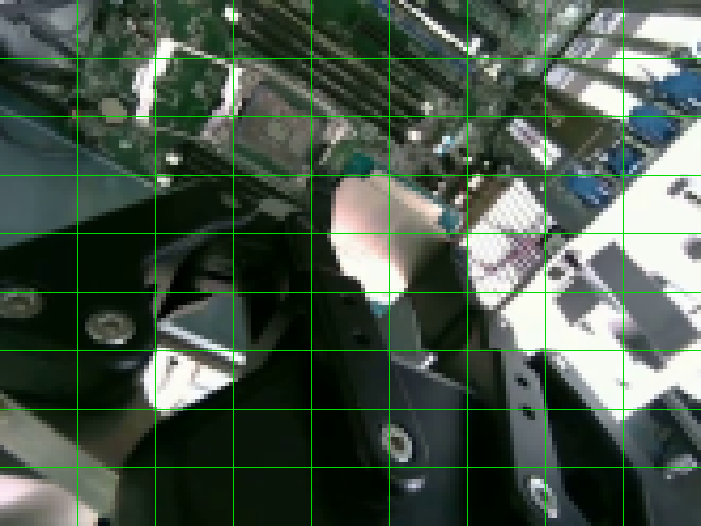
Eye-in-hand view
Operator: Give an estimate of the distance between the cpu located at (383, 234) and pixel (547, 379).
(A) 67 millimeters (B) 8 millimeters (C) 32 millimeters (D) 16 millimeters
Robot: (A)
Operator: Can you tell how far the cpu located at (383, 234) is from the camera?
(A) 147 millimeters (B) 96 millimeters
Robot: (A)
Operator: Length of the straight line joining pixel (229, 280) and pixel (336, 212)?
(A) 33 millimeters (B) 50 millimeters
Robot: (B)
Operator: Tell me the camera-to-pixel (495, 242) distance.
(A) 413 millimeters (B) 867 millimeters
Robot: (A)
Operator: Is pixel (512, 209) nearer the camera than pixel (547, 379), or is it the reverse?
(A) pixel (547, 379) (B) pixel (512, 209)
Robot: (A)
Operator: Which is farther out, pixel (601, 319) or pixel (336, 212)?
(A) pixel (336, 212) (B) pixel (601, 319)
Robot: (B)
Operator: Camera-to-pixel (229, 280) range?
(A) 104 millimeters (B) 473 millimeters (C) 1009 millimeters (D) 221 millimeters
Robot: (A)
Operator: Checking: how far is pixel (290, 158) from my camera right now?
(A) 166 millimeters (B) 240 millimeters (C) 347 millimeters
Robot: (C)
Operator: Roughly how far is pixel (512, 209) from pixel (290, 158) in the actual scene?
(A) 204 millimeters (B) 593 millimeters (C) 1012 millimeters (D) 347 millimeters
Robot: (A)
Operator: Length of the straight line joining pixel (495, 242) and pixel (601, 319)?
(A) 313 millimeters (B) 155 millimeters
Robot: (B)
